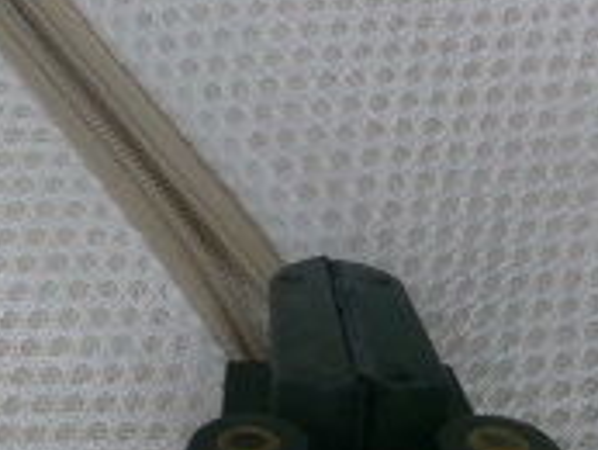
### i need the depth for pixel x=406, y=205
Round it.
~12 centimetres

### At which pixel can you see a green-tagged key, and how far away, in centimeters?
not in this picture

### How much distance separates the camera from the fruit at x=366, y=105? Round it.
not in this picture

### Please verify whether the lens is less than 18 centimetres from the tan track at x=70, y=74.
yes

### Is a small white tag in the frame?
no

